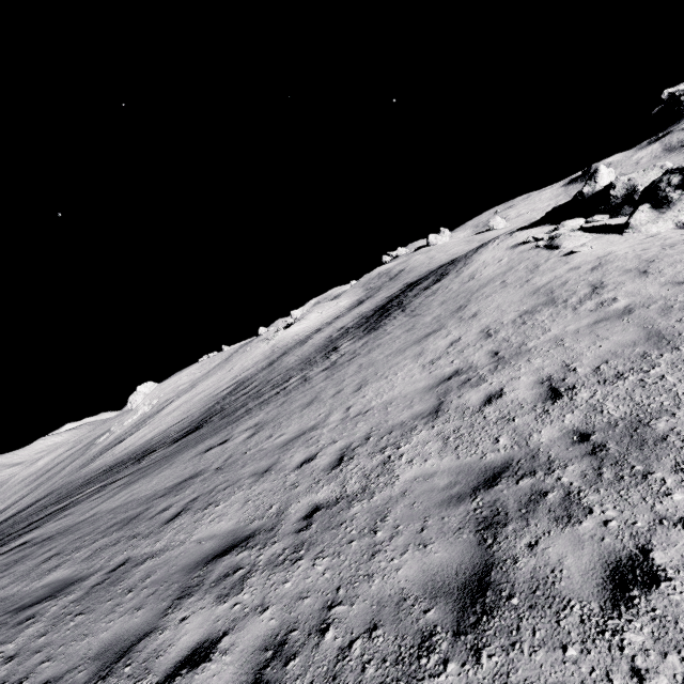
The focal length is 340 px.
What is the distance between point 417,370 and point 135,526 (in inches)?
323

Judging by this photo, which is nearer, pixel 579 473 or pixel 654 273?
pixel 579 473

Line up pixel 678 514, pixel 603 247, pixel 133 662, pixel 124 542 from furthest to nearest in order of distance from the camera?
pixel 603 247 → pixel 124 542 → pixel 133 662 → pixel 678 514

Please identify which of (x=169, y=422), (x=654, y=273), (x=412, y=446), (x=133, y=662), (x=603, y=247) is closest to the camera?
(x=133, y=662)

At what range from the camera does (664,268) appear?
862 centimetres

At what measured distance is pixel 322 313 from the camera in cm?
4769

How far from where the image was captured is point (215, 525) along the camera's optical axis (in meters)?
6.51

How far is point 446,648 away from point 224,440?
11435 mm

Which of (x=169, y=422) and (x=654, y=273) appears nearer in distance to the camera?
(x=654, y=273)

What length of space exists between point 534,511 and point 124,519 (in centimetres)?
1003

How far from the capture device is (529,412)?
568 cm

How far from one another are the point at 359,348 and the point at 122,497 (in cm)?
1090

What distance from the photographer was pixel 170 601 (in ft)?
15.3

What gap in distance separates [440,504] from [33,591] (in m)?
8.63

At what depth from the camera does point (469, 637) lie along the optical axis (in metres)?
2.66

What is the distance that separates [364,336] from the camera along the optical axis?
61.8 feet

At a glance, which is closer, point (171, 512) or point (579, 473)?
point (579, 473)

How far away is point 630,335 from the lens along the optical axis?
6605 mm

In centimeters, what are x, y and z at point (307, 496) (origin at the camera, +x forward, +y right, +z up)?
(611, -62, -276)

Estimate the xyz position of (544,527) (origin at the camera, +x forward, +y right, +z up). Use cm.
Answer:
(341, 202, -185)

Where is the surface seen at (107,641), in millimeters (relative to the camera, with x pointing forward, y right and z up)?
(4316, -2961, -3784)

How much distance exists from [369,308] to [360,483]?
86.9ft

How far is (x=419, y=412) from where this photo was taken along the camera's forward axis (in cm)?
739
